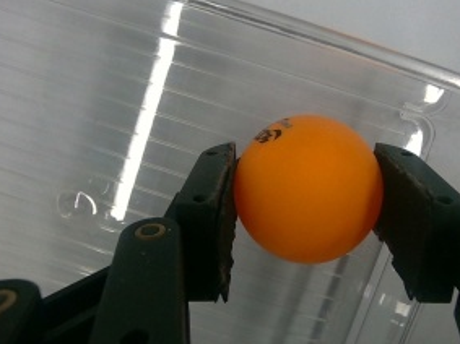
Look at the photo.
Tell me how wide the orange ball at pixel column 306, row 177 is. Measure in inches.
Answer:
About 1.4 in.
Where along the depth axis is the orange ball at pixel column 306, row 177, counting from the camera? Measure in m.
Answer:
About 0.074 m.
